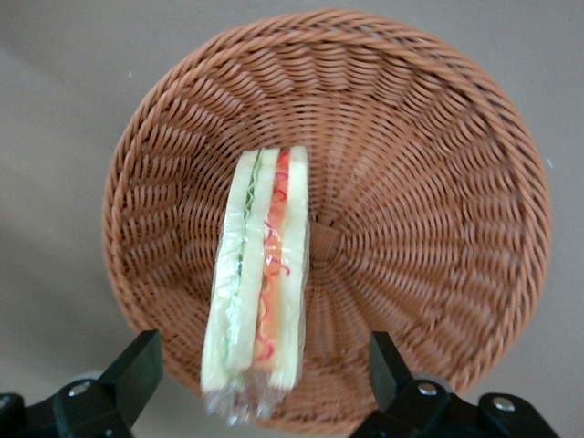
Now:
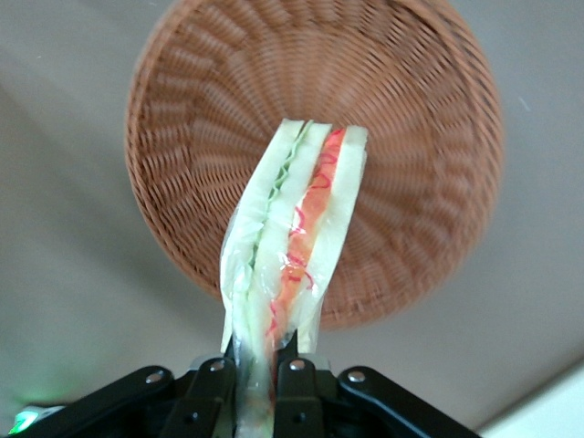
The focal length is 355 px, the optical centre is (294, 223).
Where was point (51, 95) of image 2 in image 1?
[3, 180]
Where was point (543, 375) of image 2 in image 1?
out of view
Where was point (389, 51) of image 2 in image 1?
[405, 116]
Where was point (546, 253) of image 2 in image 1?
out of view
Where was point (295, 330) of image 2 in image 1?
moved
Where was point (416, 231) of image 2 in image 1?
[450, 308]
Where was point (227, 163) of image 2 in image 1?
hidden
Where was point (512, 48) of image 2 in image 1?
[531, 106]
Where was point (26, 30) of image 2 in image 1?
out of view
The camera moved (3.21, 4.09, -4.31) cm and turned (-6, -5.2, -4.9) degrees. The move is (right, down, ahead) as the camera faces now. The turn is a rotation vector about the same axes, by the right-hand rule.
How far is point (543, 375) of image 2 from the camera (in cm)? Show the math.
Match in image 1: out of view, so can't triangulate
Depth by eye ≈ 36.5 cm
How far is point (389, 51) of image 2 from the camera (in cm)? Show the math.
Match in image 1: (405, 116)
Lens distortion: small
Corrected for the turn = (405, 116) rotated by (6, 5.2, 4.9) degrees = (458, 82)
Disparity in x = 458 - 389 = 69 px
Pixels from centre = 458 - 294 = 164 px
Depth = (focal length · move right - pixels from centre · move ahead) / disparity = (355 · 3.21 - 164 · (-4.31)) / 69 = (1139.55 - (-706.84)) / 69 = 1846.39 / 69 = 26.8 cm
